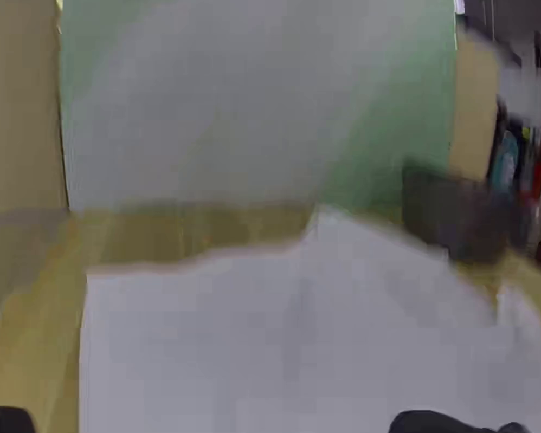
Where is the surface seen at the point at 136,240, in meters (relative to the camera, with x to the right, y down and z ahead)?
(-0.248, 0.041, 0.538)

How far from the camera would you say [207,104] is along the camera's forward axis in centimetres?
67.2

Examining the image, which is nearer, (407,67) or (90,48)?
(90,48)

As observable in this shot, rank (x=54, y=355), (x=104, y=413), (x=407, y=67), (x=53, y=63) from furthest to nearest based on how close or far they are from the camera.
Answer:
1. (x=407, y=67)
2. (x=53, y=63)
3. (x=54, y=355)
4. (x=104, y=413)

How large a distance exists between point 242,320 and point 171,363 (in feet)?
0.35

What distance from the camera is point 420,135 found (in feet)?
2.94

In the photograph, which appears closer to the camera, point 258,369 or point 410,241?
point 258,369

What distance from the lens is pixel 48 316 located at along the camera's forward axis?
30.5 cm

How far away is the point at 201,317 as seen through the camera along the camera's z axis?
35.2 centimetres

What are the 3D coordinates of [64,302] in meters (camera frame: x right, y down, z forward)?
(-0.275, 0.111, 0.338)

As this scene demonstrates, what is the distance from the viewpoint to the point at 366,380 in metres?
0.28

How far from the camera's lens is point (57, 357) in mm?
250

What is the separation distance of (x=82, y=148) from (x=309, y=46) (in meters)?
0.59

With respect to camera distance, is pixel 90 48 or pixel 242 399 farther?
pixel 90 48

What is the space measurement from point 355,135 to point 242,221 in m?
0.40

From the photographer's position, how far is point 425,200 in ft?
2.15

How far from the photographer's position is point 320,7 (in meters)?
0.68

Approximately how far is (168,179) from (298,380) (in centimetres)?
55.4

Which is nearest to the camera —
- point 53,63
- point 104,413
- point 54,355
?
point 104,413

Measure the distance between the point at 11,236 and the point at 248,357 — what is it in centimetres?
70.3

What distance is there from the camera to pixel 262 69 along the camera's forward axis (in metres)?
0.69

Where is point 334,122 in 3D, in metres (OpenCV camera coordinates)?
(0.173, -0.248, 0.791)

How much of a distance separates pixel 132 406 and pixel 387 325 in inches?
12.53
